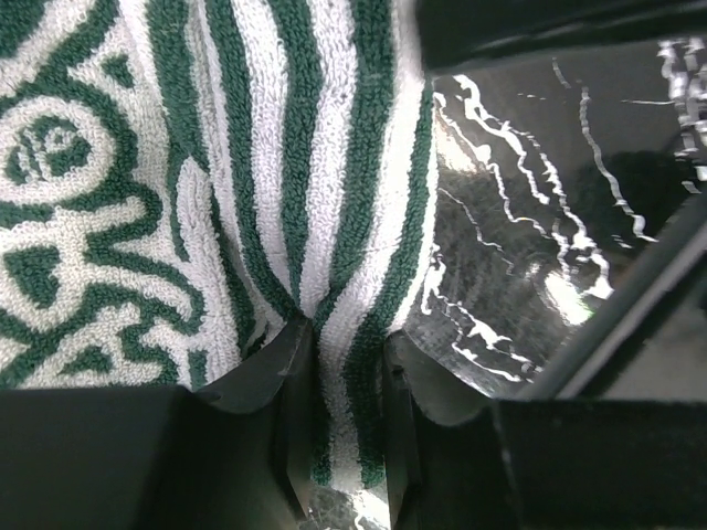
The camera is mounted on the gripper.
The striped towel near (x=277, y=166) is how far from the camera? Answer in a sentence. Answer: From the lens, the striped towel near (x=277, y=166) is about 104 mm away.
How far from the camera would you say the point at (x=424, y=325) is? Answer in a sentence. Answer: The range from the camera to the point at (x=424, y=325) is 186 mm.
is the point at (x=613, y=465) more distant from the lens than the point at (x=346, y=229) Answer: nope
